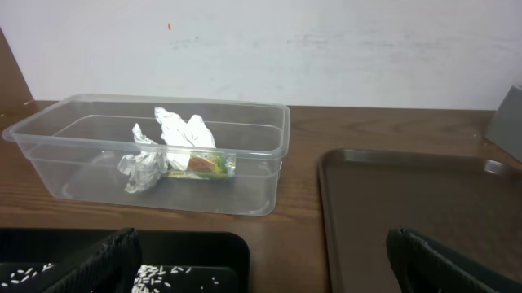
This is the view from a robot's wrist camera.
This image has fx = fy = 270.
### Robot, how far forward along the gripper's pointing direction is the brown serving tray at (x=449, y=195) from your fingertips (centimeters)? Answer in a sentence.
The remaining forward travel before the fingers are even with the brown serving tray is 22.4 centimeters.

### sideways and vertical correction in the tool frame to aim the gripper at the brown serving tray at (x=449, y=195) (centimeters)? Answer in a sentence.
The in-plane displacement from the gripper axis to the brown serving tray at (x=449, y=195) amounts to 25.5 centimeters to the right and 14.7 centimeters down.

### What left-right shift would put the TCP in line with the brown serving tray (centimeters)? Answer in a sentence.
The lateral shift required before the jaws line up with the brown serving tray is 25.5 centimeters to the right.

